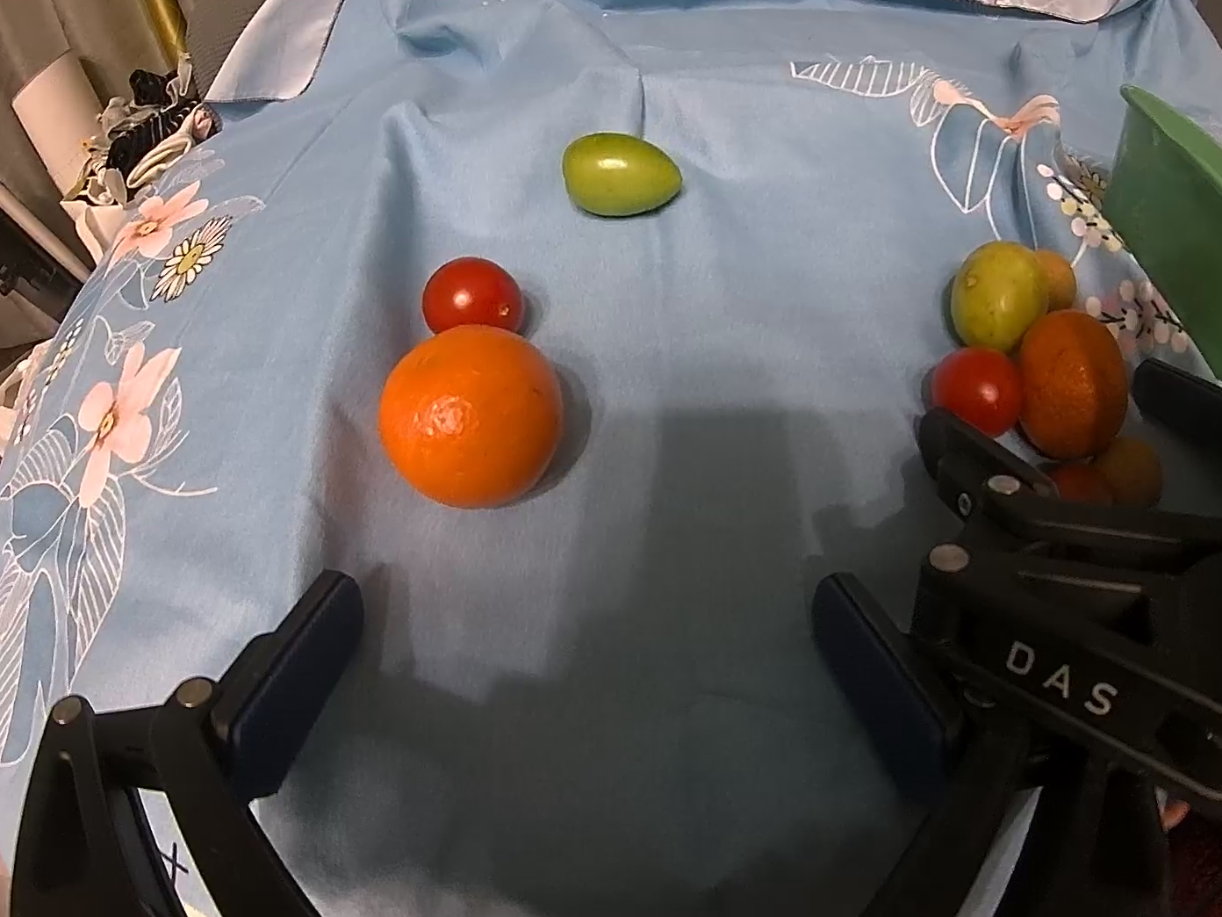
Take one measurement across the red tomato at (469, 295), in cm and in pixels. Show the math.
Real size ≈ 2.9 cm
Edge pixels: (422, 296), (521, 294)
Size in the image = √((521 - 422)² + (296 - 294)²) = 99 px
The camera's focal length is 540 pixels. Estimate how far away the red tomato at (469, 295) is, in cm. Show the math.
Distance from the camera = focal length · real size / size in the image = 540 · 2.9 / 99 = 15.8 cm
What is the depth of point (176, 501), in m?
0.147
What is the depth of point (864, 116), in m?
0.202
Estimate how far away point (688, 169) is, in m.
0.209
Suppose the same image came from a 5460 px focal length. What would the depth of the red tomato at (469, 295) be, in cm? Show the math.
Distance from the camera = focal length · real size / size in the image = 5460 · 2.9 / 99 = 159.9 cm
